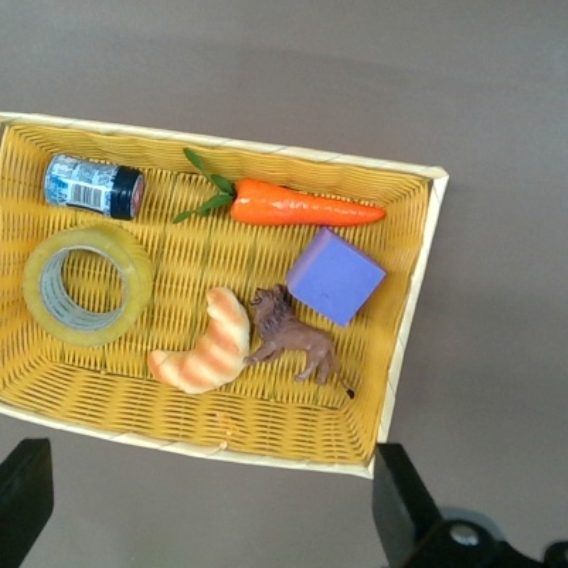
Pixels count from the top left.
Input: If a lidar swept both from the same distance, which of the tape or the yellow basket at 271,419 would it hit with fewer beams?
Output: the tape
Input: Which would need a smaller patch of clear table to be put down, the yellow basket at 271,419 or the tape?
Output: the tape
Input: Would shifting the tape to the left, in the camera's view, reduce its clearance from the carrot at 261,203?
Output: no
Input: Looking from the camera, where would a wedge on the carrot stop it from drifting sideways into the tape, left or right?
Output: left
